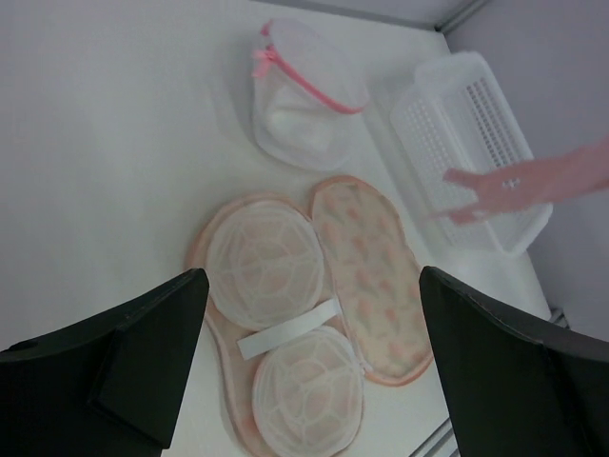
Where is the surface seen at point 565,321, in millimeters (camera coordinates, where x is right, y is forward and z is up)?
(595, 853, -214)

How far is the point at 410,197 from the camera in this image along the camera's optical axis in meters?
0.650

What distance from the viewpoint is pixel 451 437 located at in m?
0.563

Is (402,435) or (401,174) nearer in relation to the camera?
(402,435)

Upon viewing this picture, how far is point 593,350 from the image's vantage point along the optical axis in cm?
6.7

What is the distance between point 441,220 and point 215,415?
1.620ft

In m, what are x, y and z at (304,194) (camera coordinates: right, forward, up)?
(-0.006, 0.522, 0.048)

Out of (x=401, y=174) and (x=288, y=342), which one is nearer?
(x=288, y=342)

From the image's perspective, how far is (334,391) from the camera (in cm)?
45.9

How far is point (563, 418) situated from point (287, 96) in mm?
416

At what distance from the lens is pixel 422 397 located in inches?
21.67

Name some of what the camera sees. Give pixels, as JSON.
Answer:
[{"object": "white mesh pouch", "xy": [300, 114]}, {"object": "clear plastic tray", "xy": [476, 143]}]

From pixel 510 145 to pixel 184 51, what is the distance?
0.639 metres

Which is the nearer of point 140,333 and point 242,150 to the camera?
point 140,333

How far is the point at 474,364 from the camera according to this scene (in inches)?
3.91

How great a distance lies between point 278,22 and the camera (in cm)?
45.6

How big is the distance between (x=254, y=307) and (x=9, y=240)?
0.243 meters

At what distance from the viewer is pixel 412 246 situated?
24.47 inches
